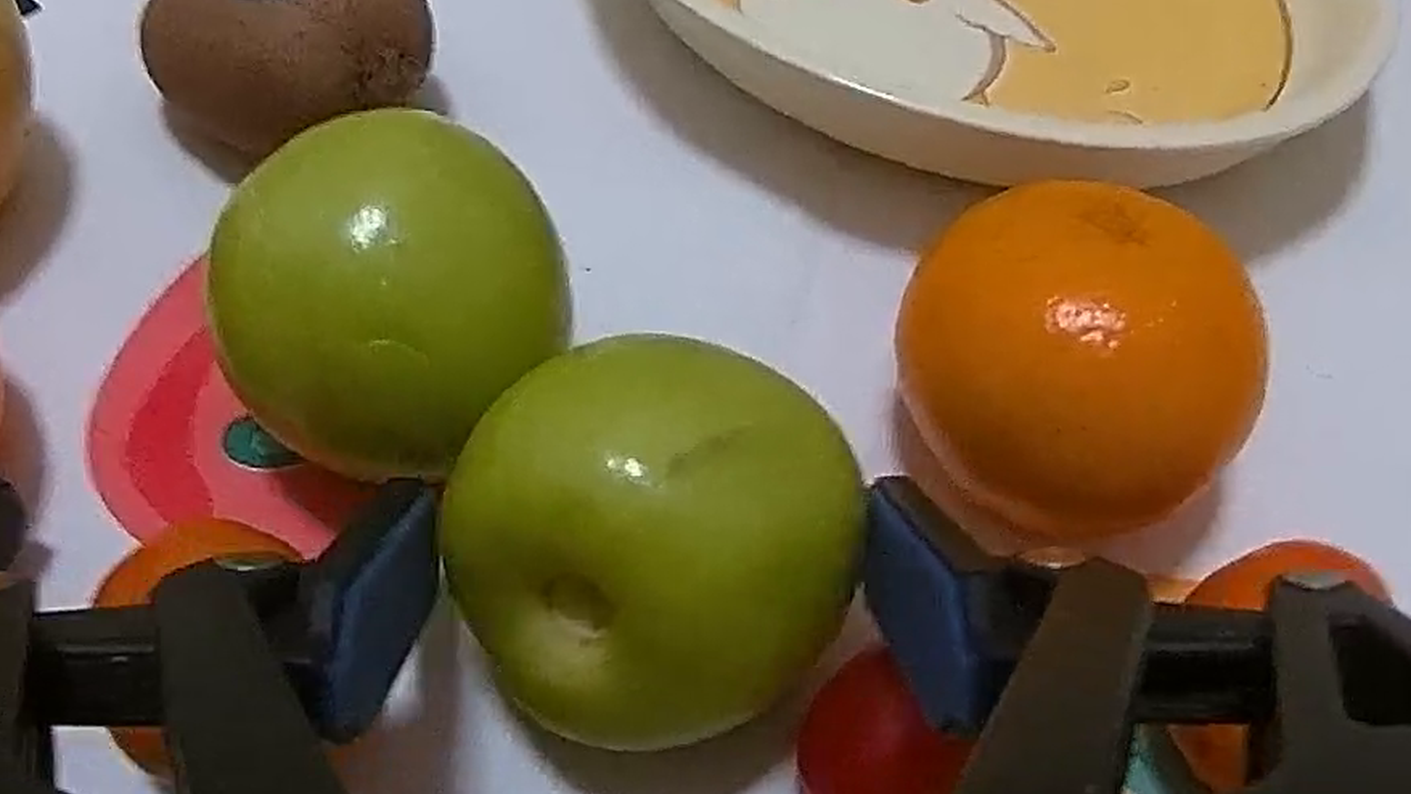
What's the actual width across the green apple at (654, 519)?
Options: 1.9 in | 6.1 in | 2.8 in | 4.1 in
1.9 in
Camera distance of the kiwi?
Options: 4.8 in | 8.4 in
8.4 in
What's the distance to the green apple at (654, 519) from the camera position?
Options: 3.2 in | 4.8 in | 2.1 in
4.8 in
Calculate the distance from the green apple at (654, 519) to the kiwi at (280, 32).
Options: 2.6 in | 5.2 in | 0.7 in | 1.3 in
5.2 in
